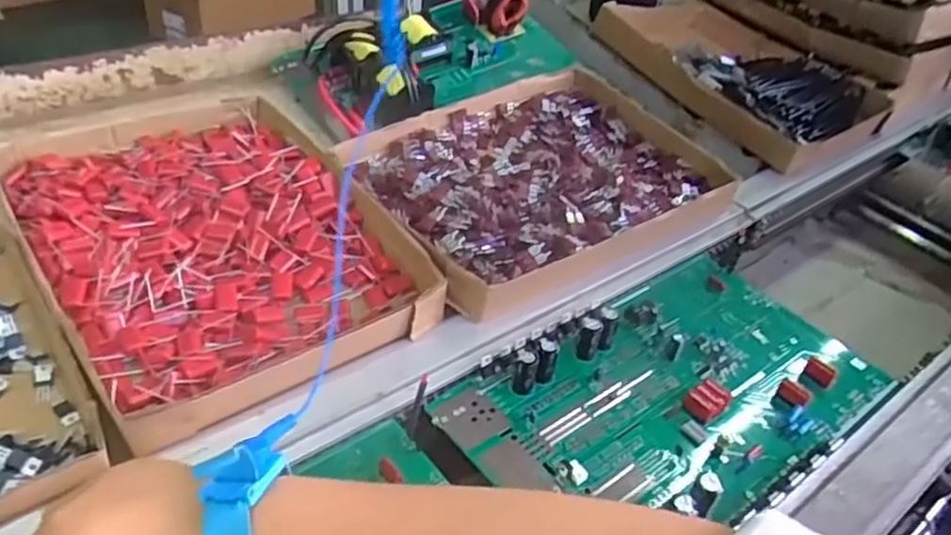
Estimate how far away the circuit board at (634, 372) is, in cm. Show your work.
Endpoints: (430, 407), (894, 381)
True span ≈ 32.4 cm
Span in pixels = √((894 − 430)² + (407 − 381)²) = 465 px
Focal length ≈ 730 px
Depth = focal length × true span ÷ span in pixels = 730 × 32.4 ÷ 465 = 50.9 cm
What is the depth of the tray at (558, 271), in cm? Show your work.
Endpoints: (447, 300), (731, 173)
True span ≈ 28.1 cm
Span in pixels = √((731 − 447)² + (300 − 173)²) = 311 px
Depth = focal length × true span ÷ span in pixels = 730 × 28.1 ÷ 311 = 66.0 cm
